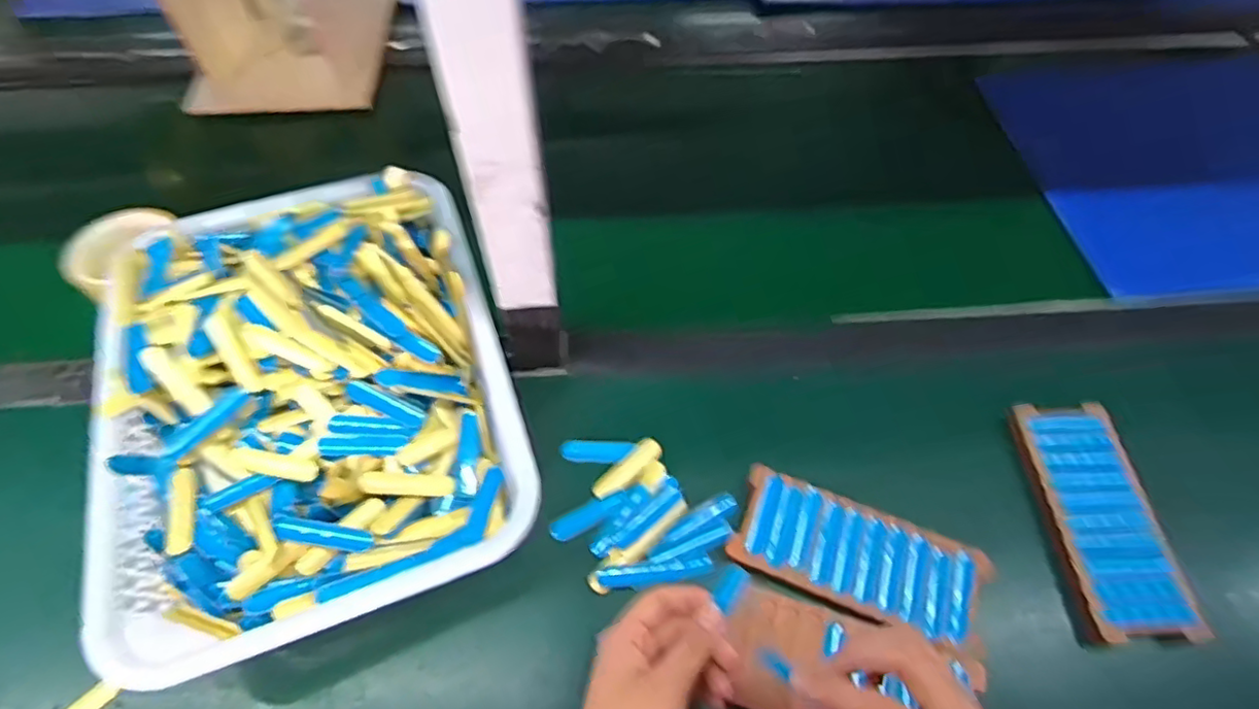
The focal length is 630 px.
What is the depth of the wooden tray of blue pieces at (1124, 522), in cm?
46.6
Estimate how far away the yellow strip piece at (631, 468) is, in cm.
49.0
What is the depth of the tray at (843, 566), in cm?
45.2
